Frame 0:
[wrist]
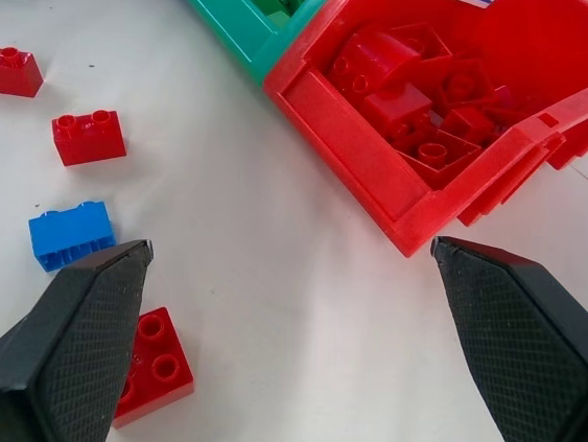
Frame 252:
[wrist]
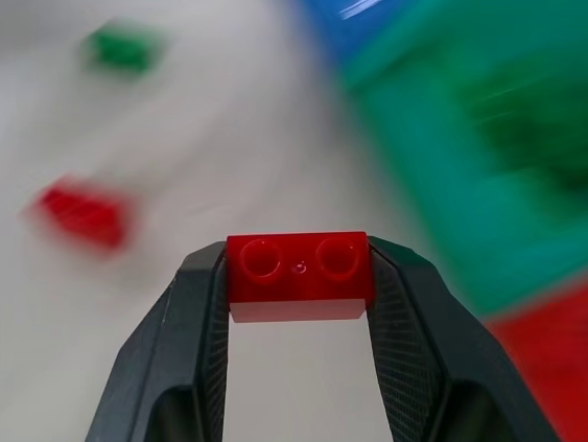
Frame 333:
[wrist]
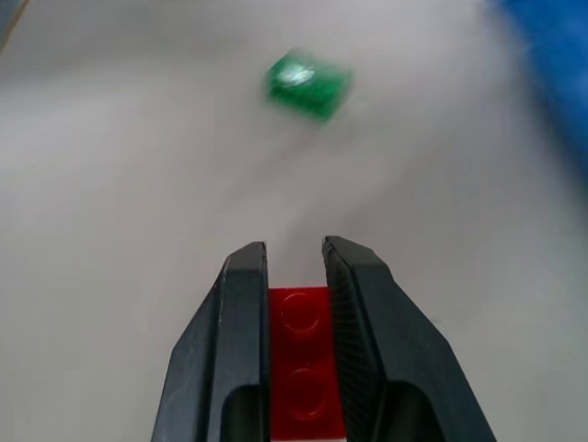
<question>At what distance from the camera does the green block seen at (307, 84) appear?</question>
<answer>186 millimeters</answer>
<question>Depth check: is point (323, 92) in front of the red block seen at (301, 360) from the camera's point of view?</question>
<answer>no</answer>
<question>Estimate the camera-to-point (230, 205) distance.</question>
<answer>153 millimeters</answer>
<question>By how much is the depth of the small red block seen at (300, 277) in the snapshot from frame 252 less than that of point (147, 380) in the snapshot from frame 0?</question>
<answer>55 millimeters</answer>
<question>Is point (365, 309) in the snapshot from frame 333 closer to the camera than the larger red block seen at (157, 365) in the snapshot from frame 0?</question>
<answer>yes</answer>
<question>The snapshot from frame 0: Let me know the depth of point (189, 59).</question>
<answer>264 millimeters</answer>
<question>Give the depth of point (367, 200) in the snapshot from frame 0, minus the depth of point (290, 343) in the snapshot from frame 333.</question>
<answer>112 millimeters</answer>
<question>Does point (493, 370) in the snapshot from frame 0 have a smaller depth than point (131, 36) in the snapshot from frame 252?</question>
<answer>yes</answer>
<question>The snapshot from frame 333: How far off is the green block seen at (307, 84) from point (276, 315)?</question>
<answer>127 millimeters</answer>
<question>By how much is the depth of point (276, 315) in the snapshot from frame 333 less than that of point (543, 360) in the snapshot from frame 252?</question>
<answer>31 millimeters</answer>
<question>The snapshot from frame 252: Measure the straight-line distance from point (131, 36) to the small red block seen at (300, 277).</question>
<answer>201 millimeters</answer>
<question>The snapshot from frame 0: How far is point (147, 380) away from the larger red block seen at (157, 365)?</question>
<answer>5 millimeters</answer>
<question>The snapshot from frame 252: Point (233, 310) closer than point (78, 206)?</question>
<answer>yes</answer>
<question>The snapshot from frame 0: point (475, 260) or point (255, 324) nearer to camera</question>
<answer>point (475, 260)</answer>
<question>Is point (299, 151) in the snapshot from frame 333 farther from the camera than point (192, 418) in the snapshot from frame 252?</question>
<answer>yes</answer>
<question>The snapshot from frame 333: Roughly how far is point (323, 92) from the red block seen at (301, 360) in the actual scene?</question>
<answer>133 millimeters</answer>
